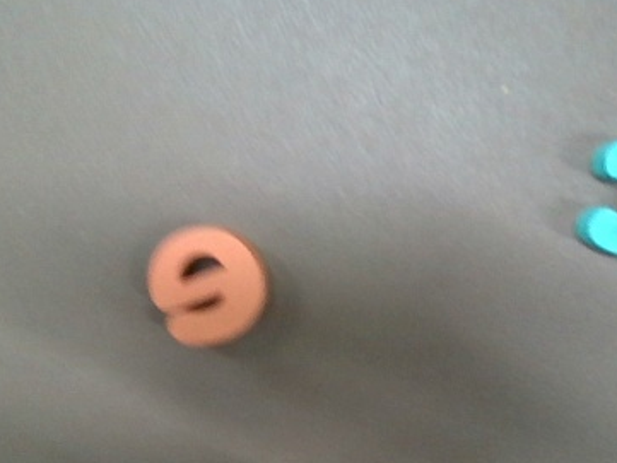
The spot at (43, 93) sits 6.0 inches from the camera.
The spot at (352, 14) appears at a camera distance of 5.8 inches.
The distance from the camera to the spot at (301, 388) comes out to 6.1 inches.
